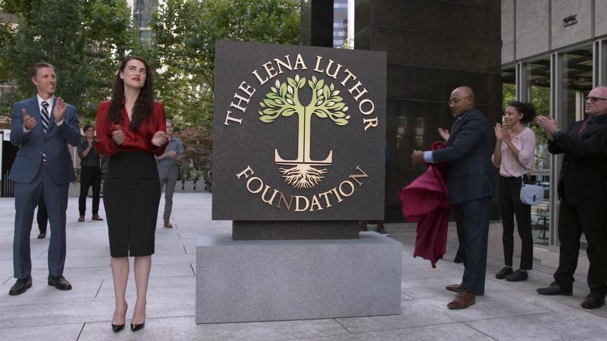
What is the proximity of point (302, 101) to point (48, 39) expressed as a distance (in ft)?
61.2

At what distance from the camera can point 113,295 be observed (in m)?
4.32

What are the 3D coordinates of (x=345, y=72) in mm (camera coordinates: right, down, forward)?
(349, -807, 3947)

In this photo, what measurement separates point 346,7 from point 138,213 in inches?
300

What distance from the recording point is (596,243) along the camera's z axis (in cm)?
439

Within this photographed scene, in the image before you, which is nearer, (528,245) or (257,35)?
(528,245)

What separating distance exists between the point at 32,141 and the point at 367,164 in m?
3.17

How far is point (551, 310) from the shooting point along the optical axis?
13.5 ft

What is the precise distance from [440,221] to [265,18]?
58.9 feet

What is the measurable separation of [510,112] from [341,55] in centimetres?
262

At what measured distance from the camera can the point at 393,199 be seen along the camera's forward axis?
29.6 feet

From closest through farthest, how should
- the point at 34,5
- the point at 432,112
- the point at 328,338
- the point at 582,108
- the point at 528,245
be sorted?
the point at 328,338 < the point at 528,245 < the point at 582,108 < the point at 432,112 < the point at 34,5

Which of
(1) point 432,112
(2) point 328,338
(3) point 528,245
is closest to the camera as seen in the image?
(2) point 328,338

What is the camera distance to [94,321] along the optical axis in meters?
3.60

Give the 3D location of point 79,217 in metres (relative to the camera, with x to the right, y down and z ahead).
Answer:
(-4.89, 1.04, 10.46)

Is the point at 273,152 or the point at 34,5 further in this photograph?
the point at 34,5

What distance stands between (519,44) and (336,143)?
6.54 m

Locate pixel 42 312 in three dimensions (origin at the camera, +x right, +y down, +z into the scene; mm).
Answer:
(-2067, 1127, 3789)

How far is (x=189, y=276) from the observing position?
16.9 ft

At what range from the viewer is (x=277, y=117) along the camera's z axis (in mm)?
3805

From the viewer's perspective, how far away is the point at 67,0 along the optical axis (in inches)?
734

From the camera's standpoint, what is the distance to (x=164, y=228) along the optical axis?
935cm

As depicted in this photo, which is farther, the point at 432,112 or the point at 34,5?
the point at 34,5
